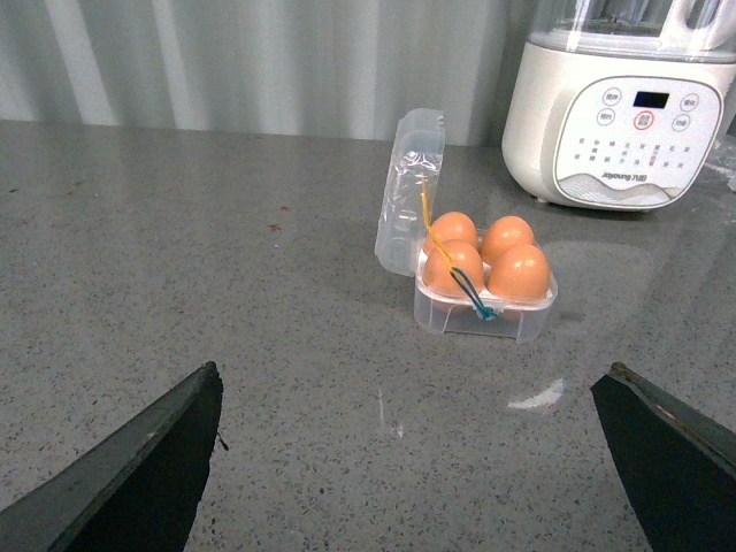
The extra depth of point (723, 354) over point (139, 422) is 9.9 inches.
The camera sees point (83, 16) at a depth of 26.4 inches.
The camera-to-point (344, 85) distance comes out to 28.1 inches.
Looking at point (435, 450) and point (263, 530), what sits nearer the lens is point (263, 530).
